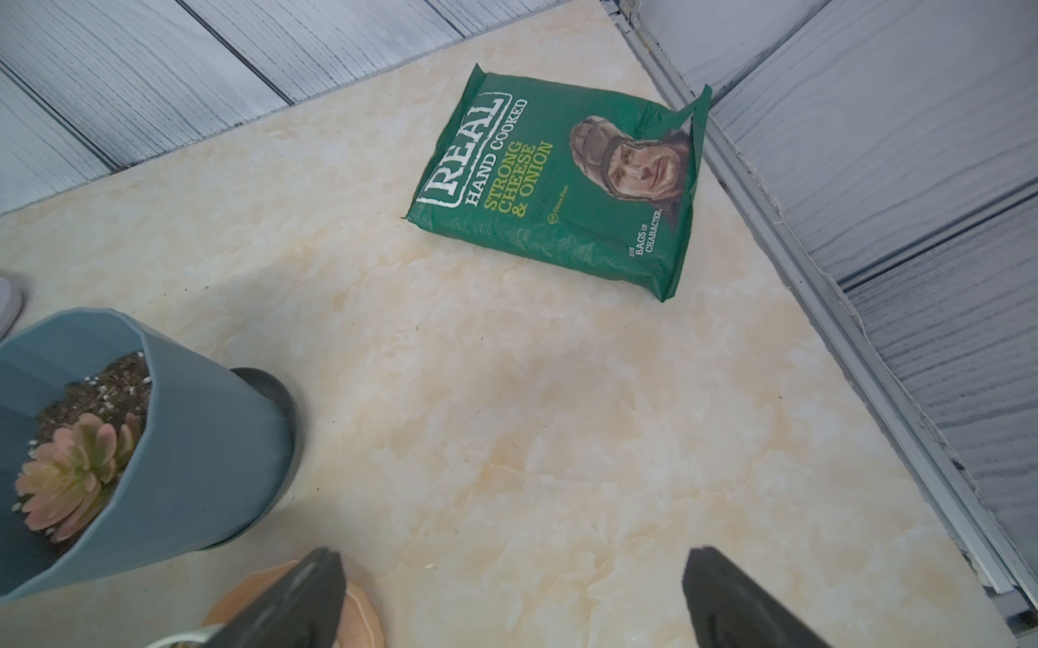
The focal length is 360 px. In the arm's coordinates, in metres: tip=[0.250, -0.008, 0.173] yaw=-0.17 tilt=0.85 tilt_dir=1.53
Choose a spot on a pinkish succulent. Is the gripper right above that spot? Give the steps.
Pinkish succulent: pixel (84, 446)
Spot straight below the gripper: (551, 512)
Offset right in the image ≈ -0.245 m
Offset up in the image ≈ 0.031 m
Image right, in the arm's axes = (cos(yaw), sin(yaw)) = (cos(-0.17), sin(-0.17)) = (0.986, -0.169)
Image up, in the arm's axes = (-sin(yaw), cos(yaw)) = (0.169, 0.986)
Move = offset right × image right + offset up × image up = -0.245 × (0.986, -0.169) + 0.031 × (0.169, 0.986) = (-0.236, 0.072) m
Goal = tip + move = (0.250, -0.008) + (-0.236, 0.072) = (0.014, 0.064) m
Length of the move = √((-0.236)² + 0.072²) = 0.247 m
Lined up (within 0.02 m)? 0.247 ≥ 0.02, so no
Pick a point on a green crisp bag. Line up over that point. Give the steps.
Green crisp bag: pixel (560, 176)
Spot straight below the gripper: (551, 512)
Offset right in the image ≈ 0.016 m
Offset up in the image ≈ 0.247 m
Image right, in the arm's axes = (cos(yaw), sin(yaw)) = (cos(-0.17), sin(-0.17)) = (0.986, -0.169)
Image up, in the arm's axes = (-sin(yaw), cos(yaw)) = (0.169, 0.986)
Move = offset right × image right + offset up × image up = 0.016 × (0.986, -0.169) + 0.247 × (0.169, 0.986) = (0.058, 0.241) m
Goal = tip + move = (0.250, -0.008) + (0.058, 0.241) = (0.308, 0.233) m
Length of the move = √(0.058² + 0.241²) = 0.248 m
Lined up already (within 0.02 m)? 0.248 ≥ 0.02, so no
